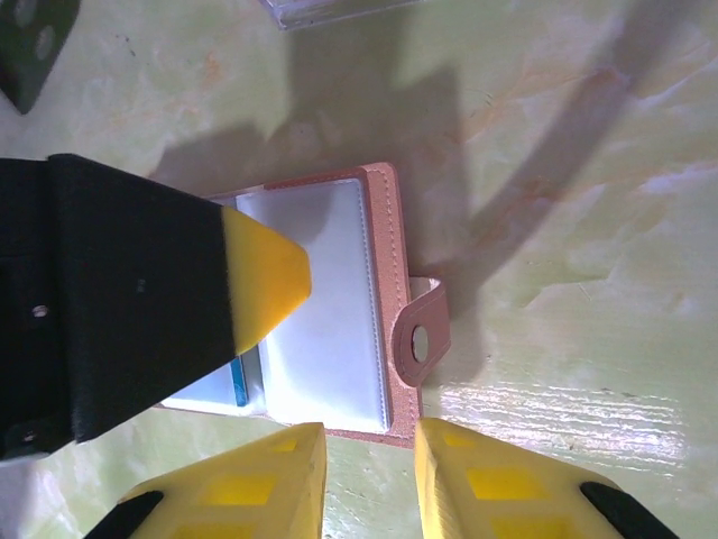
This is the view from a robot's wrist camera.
- 3D dist the teal card at (238, 383) to pixel (634, 193): 16.5 centimeters
- pixel (131, 336) or the teal card at (238, 383) farther away: the teal card at (238, 383)
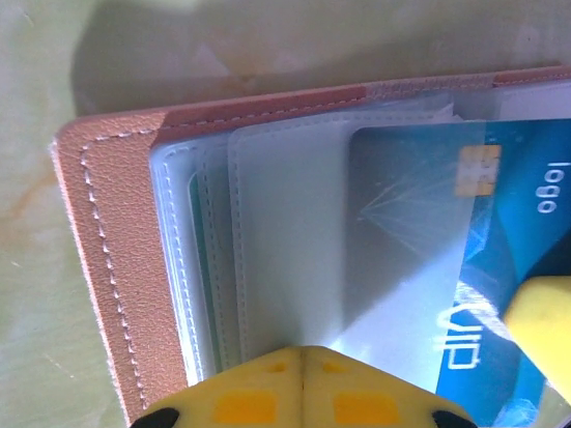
- 3D dist pixel (258, 359) to the card holder at (112, 278): 3.3 centimeters
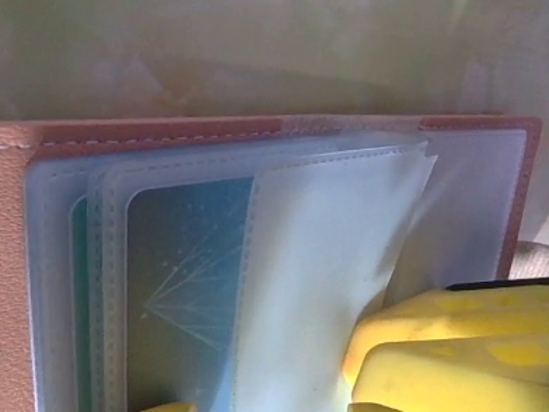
- 3D dist pixel (451, 94) to pixel (17, 245): 11.1 centimeters
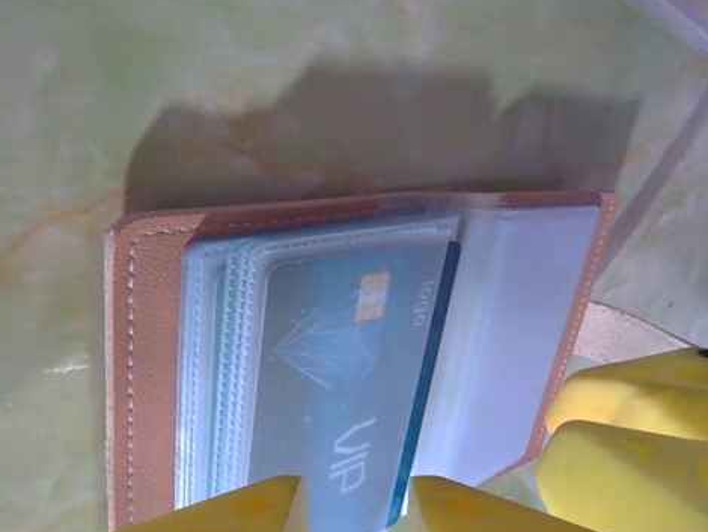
- 3D dist the table at (5, 103) to the card holder at (145, 374): 4.9 centimeters
